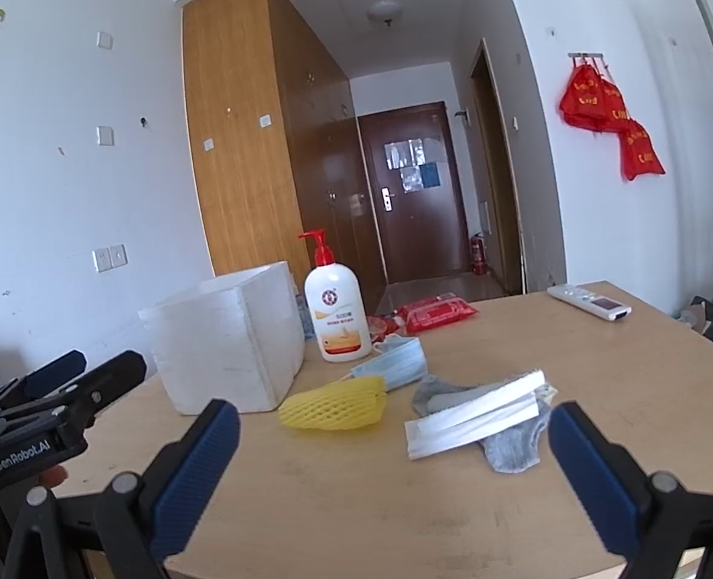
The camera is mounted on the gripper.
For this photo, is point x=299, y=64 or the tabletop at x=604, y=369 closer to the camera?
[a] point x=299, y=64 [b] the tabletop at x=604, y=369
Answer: [b]
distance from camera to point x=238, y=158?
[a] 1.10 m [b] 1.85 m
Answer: [b]
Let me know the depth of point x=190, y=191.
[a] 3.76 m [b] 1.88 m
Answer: [b]
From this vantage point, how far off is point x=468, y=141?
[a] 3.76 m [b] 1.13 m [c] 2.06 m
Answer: [a]
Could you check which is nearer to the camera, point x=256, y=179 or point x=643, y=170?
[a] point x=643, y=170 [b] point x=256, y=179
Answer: [a]
